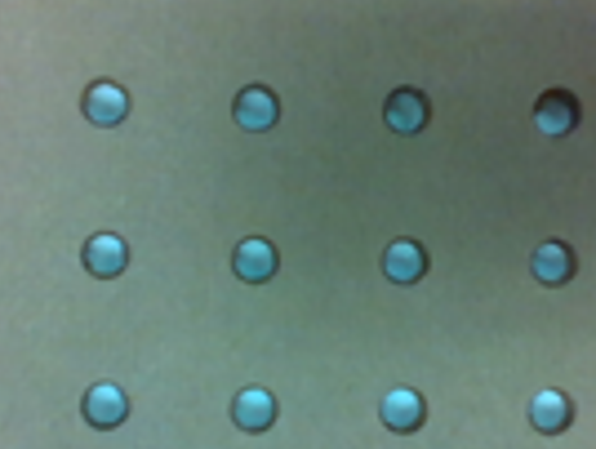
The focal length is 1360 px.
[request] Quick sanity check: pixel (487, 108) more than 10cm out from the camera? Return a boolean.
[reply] true
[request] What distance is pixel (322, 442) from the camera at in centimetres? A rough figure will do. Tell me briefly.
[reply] Maybe 23cm.
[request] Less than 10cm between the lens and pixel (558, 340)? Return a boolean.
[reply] false
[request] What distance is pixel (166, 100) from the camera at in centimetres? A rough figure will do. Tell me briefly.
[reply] 23cm from the camera.
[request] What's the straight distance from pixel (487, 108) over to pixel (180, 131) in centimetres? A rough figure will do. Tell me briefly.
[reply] Roughly 5cm in a straight line.
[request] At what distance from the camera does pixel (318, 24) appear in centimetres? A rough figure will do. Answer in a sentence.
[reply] The depth is 23cm.
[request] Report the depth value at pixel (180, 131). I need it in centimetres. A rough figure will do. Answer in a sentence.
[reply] The depth is 23cm.
